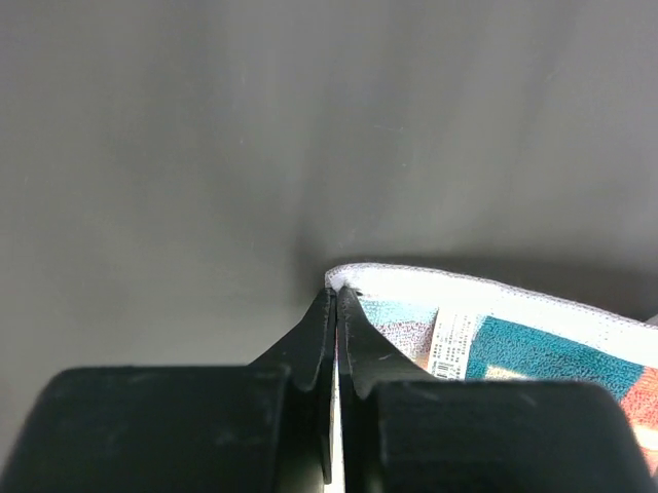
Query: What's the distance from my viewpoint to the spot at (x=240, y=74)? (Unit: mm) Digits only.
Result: 113
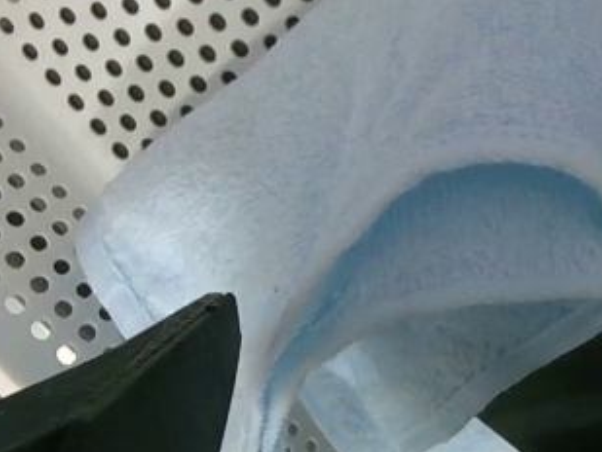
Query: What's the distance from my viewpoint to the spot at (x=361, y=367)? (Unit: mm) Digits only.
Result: 189
